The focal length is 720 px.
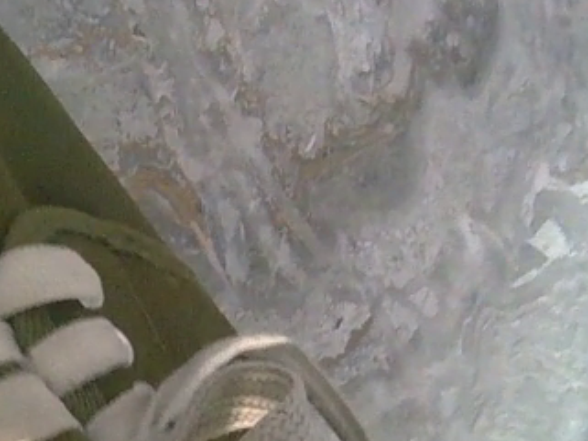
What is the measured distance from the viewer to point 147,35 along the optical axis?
0.713 ft

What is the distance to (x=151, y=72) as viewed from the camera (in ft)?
0.70

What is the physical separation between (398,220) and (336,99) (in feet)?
0.17

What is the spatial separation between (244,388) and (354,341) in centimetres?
14.3

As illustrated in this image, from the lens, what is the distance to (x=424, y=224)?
0.956 ft

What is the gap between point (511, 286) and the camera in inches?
12.82

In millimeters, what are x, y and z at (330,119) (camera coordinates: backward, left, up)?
(-267, -12, 36)

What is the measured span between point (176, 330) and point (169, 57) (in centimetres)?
11.3

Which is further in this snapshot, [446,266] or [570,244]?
[570,244]

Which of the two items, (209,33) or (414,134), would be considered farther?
(414,134)

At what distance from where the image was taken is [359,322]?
0.822 ft

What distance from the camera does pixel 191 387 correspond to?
108 millimetres

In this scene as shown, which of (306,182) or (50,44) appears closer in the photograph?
(50,44)

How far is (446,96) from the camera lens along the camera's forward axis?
1.070 feet

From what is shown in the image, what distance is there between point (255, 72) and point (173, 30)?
3.3 cm

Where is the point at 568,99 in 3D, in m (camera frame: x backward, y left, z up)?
(-0.413, -0.146, 0.064)

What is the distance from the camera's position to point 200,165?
0.22 m

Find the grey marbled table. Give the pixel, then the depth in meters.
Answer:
(436, 129), 0.315 meters
